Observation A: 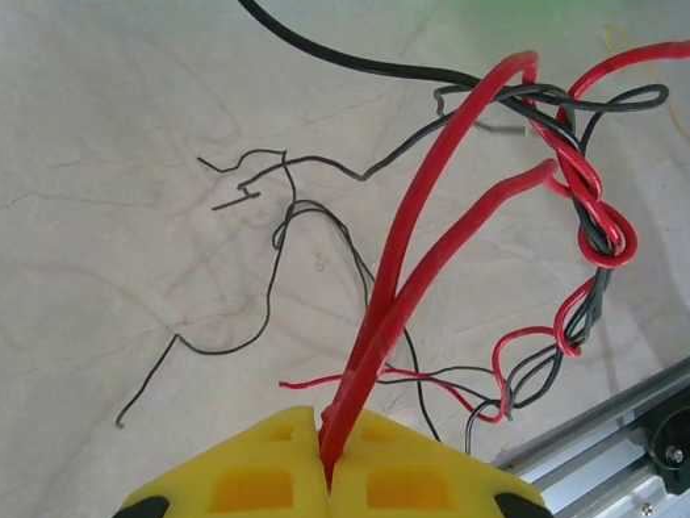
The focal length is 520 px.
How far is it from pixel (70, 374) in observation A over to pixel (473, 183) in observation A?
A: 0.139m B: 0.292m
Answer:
B
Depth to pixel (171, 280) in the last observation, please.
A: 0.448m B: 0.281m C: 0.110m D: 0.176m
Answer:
B
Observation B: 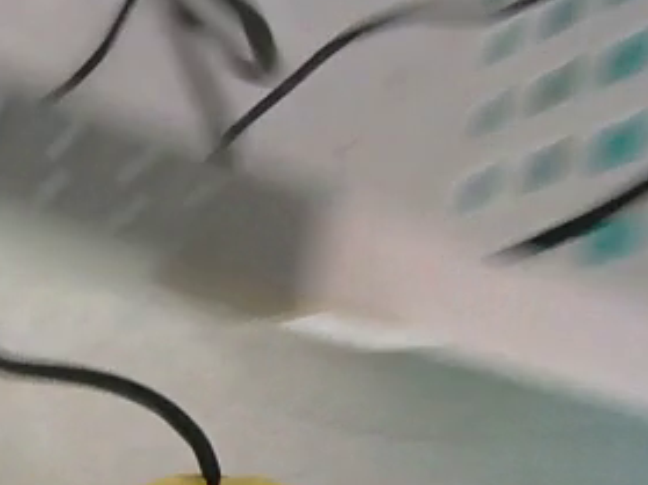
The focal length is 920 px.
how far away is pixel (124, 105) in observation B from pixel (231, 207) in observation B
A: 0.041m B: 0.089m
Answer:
B
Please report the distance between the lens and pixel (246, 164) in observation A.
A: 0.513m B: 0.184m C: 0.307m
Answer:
C
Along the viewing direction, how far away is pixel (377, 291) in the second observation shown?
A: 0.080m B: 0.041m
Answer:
A
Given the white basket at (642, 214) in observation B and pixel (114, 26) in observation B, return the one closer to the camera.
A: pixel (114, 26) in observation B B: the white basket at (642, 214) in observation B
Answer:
B
